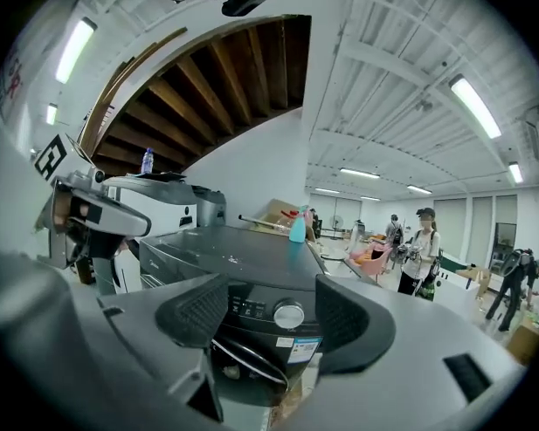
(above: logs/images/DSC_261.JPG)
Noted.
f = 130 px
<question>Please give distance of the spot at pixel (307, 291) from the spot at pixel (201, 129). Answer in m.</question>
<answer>1.8 metres</answer>
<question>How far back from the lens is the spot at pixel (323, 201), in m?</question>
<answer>6.5 metres</answer>
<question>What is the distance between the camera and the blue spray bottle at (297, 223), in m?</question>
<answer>0.7 metres</answer>
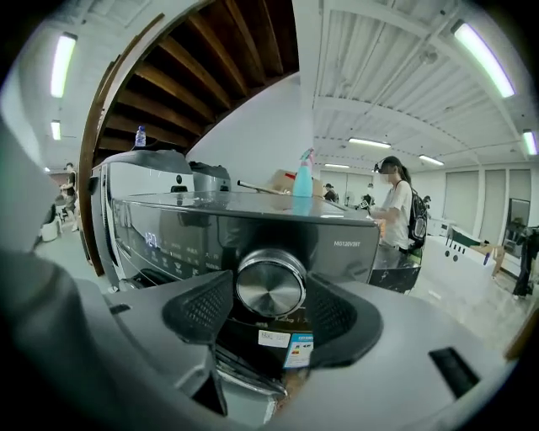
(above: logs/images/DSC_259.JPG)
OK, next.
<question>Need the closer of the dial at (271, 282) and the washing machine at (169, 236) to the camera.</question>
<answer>the dial</answer>
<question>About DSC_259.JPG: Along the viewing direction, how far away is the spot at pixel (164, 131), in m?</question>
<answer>1.2 metres</answer>
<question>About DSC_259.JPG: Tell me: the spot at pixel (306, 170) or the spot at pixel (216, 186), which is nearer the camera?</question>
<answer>the spot at pixel (306, 170)</answer>
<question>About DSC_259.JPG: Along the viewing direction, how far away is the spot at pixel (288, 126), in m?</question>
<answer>1.5 metres</answer>
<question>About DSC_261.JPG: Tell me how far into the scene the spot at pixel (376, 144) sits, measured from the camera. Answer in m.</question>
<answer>2.0 metres</answer>
